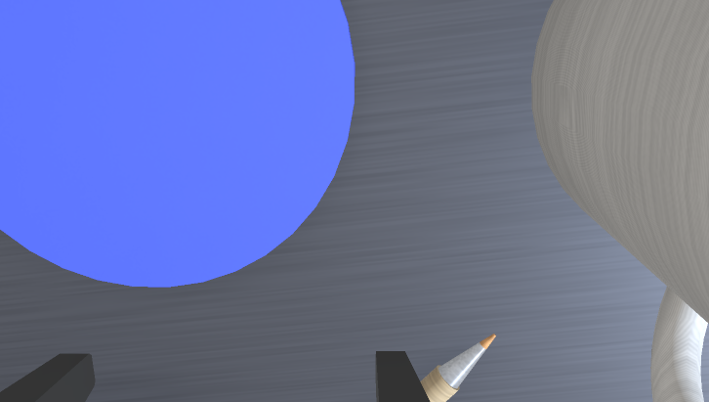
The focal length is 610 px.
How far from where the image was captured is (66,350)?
16.6 centimetres

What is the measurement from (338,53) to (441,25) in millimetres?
24

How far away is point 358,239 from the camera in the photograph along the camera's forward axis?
154 mm

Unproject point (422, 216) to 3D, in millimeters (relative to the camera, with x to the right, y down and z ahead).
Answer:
(17, 4, 152)

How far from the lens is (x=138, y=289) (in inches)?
6.30

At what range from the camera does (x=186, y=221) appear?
15.0 centimetres

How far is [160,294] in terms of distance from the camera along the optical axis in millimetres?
160

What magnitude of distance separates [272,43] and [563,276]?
0.300ft

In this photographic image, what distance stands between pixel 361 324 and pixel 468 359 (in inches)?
1.14

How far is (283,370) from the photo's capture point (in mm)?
165

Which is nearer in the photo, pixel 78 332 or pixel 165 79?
pixel 165 79

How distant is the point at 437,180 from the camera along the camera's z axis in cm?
14.9

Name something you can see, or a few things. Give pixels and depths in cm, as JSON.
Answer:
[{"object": "coaster", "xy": [150, 116], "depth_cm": 14.4}]

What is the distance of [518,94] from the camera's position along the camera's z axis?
143mm

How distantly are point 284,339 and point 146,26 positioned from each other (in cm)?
8.4

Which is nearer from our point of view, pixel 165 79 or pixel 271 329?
pixel 165 79

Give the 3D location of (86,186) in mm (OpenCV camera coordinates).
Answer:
(-65, -3, 149)
